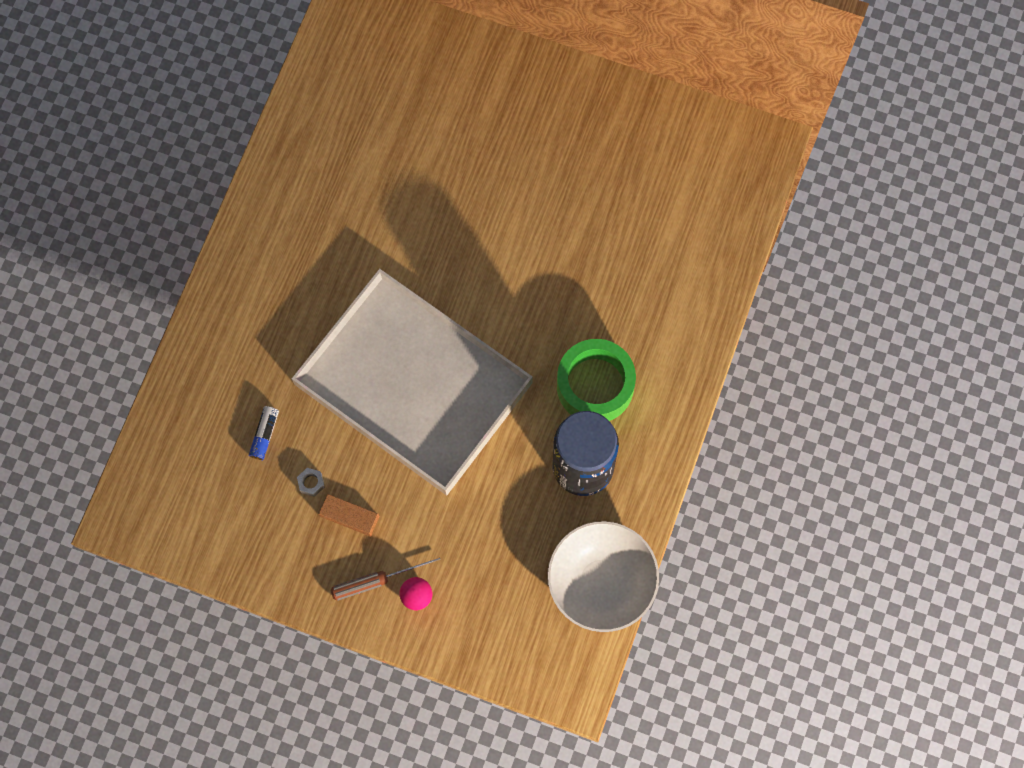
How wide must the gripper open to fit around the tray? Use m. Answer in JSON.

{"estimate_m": 0.26}

